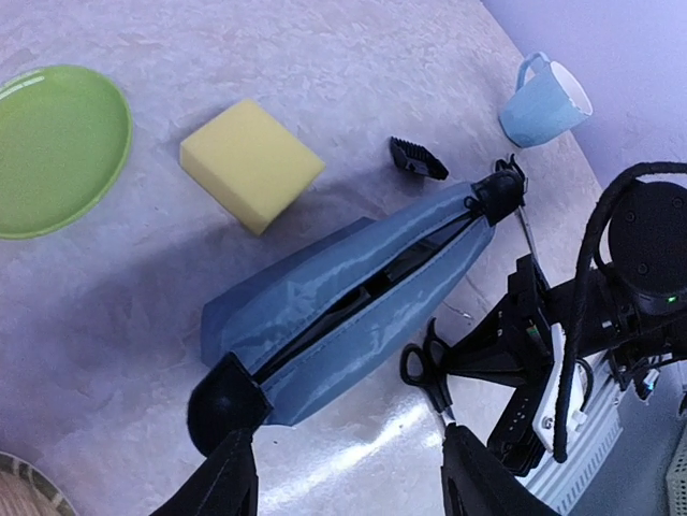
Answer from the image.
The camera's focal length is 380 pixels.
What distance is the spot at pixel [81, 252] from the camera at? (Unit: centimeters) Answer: around 21.2 centimeters
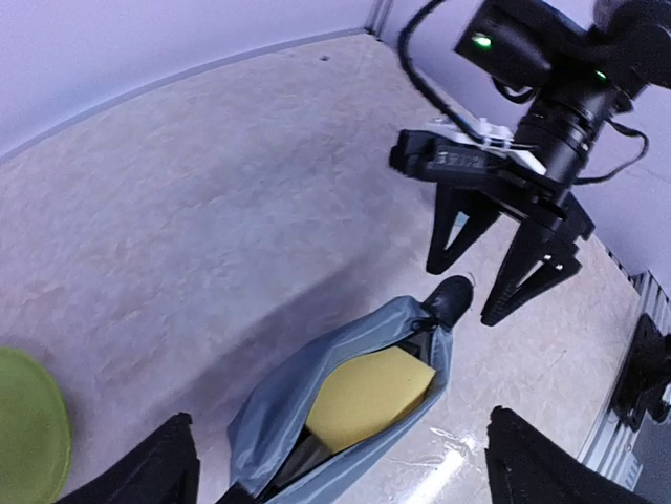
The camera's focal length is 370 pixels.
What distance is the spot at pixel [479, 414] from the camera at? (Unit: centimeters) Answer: around 32.3 centimeters
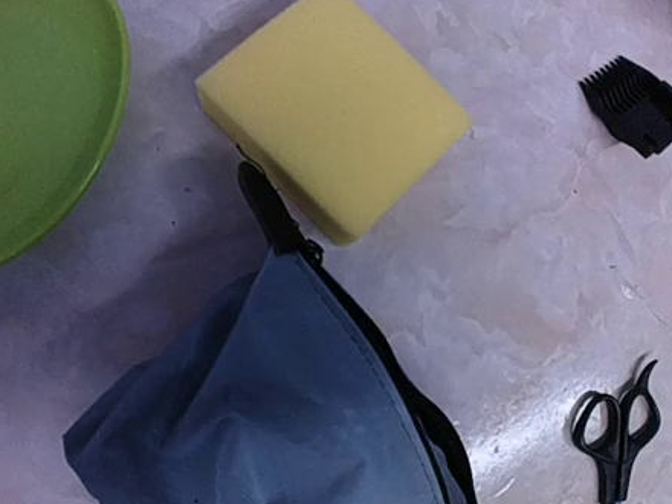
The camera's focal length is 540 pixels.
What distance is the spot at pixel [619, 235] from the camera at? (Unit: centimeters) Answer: around 24.5 centimeters
